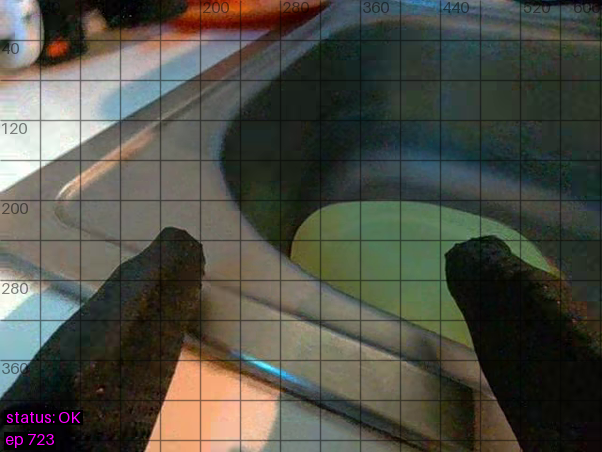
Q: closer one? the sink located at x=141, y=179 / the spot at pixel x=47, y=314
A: The spot at pixel x=47, y=314
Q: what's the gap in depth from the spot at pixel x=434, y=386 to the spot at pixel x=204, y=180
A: Roughly 2.4 in
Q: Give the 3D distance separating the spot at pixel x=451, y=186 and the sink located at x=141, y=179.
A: Roughly 14.2 in
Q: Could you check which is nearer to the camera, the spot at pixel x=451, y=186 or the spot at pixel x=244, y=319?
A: The spot at pixel x=244, y=319
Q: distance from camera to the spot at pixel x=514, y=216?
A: Roughly 15.9 in
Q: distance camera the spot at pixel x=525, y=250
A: Roughly 13.8 in
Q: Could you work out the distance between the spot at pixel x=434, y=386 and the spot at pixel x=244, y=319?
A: Roughly 2.0 in
